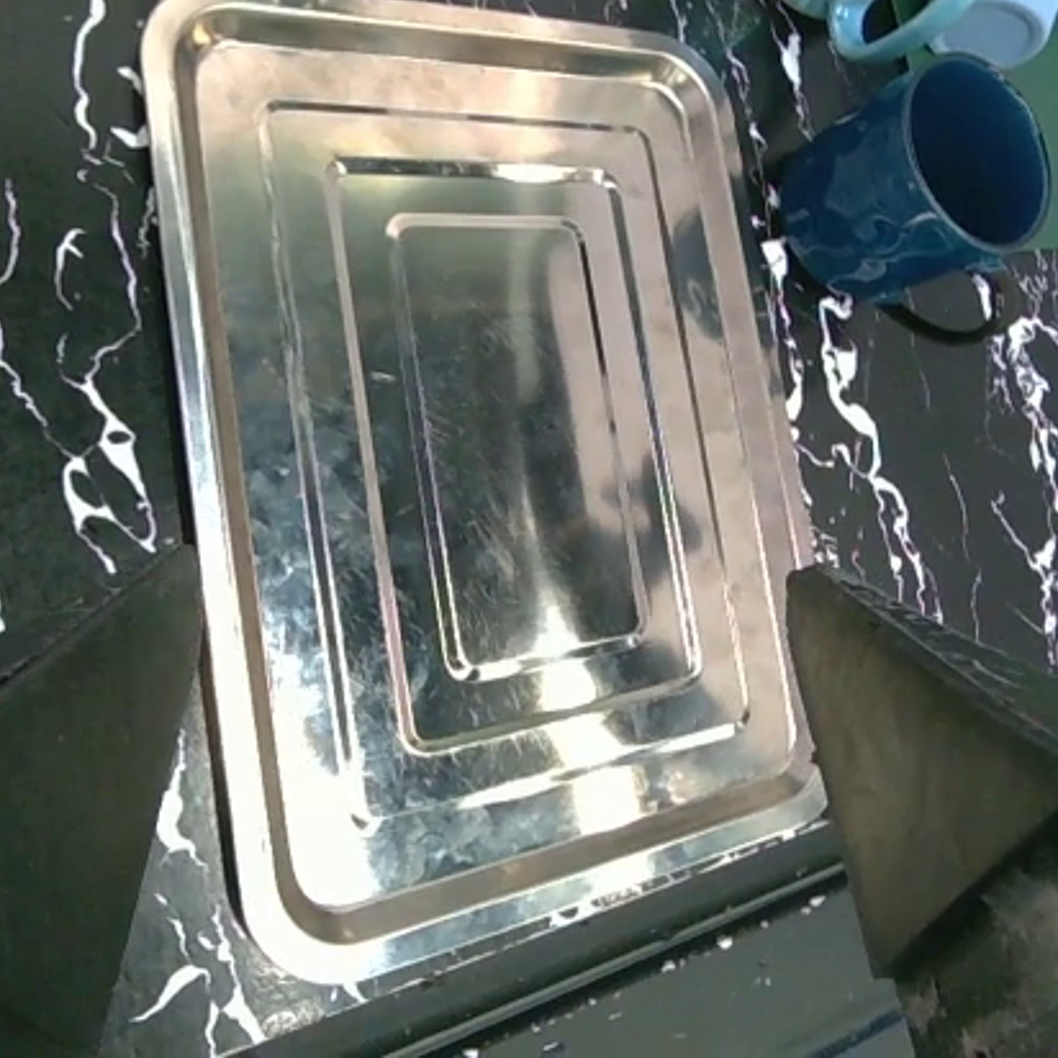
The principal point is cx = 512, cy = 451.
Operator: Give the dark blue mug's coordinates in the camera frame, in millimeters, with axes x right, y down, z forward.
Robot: (164, -97, 411)
